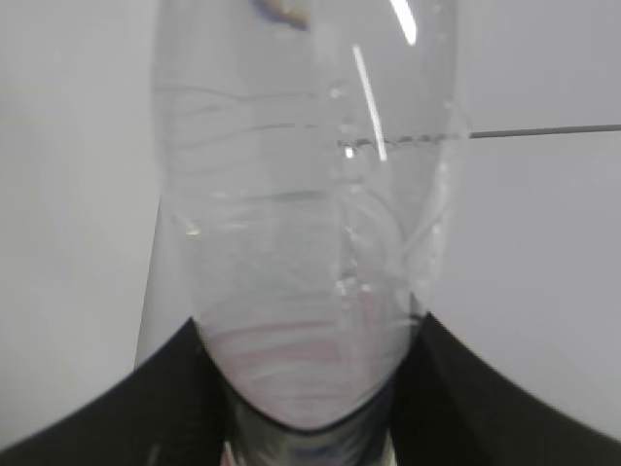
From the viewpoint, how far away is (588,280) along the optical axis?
29.6 cm

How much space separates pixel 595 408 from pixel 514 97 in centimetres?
20.5

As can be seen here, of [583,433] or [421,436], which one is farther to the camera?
[421,436]

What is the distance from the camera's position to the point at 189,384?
0.258 feet

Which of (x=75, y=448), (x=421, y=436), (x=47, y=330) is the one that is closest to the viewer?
(x=75, y=448)

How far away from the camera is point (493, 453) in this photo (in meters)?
0.06

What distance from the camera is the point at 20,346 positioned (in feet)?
1.20

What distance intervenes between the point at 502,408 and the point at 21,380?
1.275 ft

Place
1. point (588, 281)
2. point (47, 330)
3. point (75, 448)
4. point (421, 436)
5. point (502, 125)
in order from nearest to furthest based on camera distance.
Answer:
point (75, 448)
point (421, 436)
point (588, 281)
point (502, 125)
point (47, 330)

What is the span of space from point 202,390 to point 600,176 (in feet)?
1.01

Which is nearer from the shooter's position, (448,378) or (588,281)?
(448,378)

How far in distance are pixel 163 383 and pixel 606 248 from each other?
0.988 ft

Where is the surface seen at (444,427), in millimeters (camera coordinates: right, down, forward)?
(19, 28, 70)

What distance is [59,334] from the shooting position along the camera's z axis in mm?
412

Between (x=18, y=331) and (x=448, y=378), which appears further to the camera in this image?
(x=18, y=331)

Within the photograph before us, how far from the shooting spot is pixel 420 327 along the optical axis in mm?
97

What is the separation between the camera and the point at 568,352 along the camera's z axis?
289 millimetres

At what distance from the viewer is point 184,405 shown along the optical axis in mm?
75

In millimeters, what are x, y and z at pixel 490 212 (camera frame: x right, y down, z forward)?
(122, -14, 324)

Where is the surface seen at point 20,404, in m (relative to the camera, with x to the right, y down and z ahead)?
(-0.212, 0.125, 0.358)

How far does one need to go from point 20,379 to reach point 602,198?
424 millimetres

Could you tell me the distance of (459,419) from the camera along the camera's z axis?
67 mm
